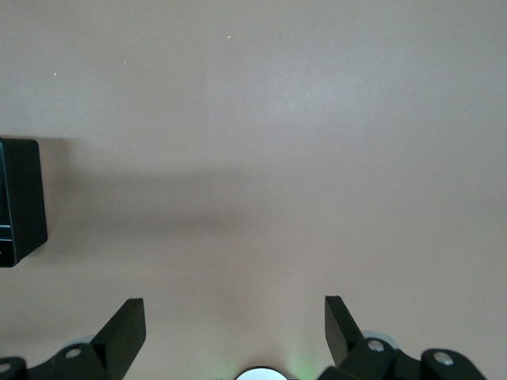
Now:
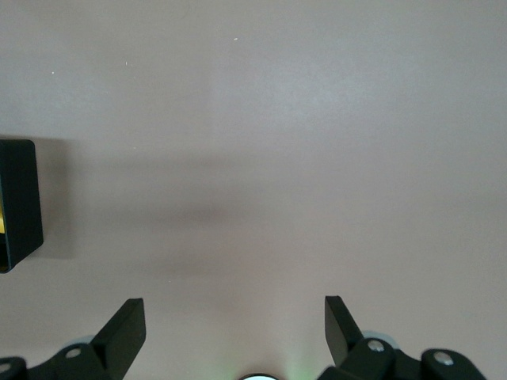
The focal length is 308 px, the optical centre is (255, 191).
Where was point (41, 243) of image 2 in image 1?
[45, 240]
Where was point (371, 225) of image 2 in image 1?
[367, 215]
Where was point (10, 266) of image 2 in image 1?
[16, 261]
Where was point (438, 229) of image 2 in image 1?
[433, 218]
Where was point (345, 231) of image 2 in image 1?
[342, 222]
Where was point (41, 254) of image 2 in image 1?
[45, 251]
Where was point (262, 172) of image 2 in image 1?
[258, 165]
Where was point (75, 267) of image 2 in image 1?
[79, 263]
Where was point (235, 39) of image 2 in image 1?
[229, 37]
